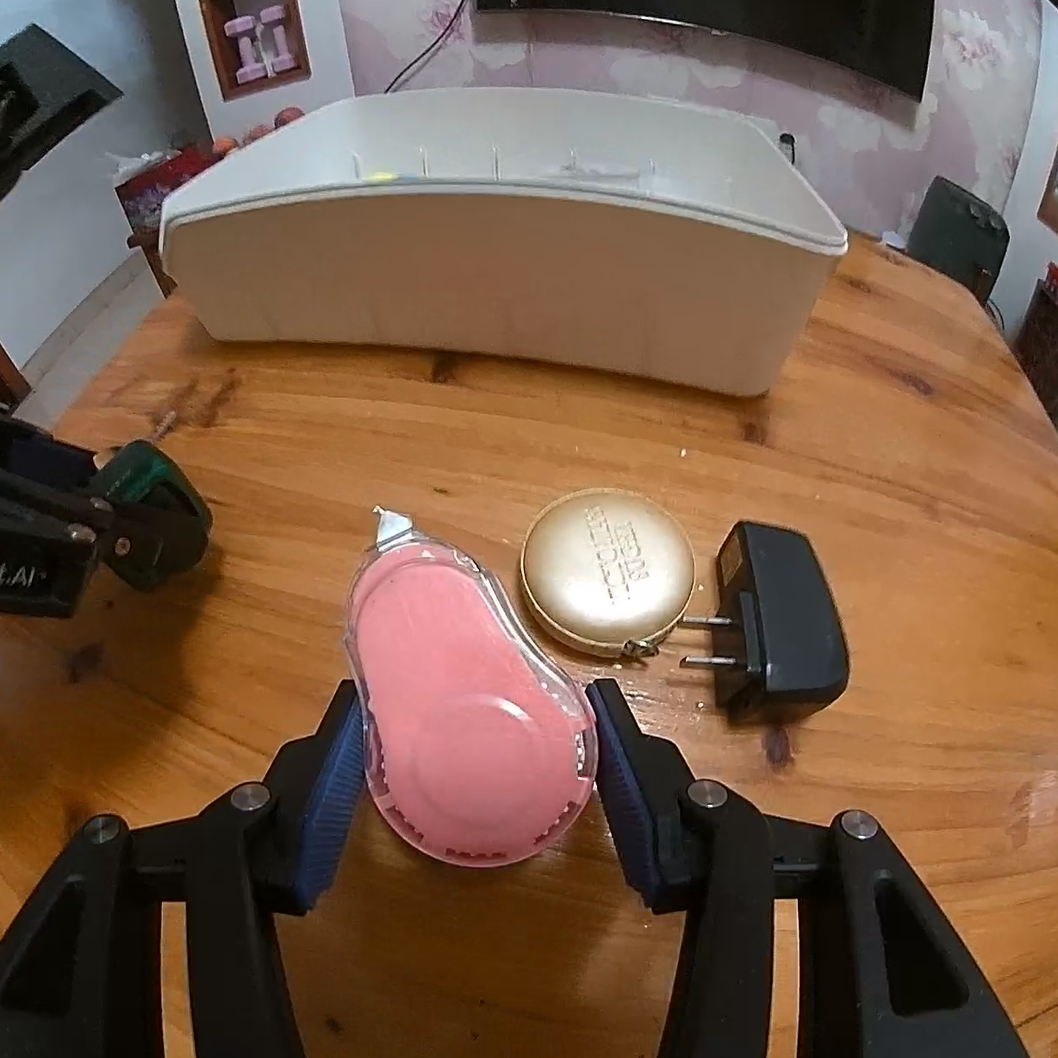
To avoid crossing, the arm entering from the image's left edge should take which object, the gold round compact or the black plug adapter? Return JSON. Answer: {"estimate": "the gold round compact"}
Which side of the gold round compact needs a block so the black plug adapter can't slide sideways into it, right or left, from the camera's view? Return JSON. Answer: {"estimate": "right"}
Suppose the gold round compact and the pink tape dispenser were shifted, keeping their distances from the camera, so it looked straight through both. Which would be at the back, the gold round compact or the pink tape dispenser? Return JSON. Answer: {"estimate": "the gold round compact"}
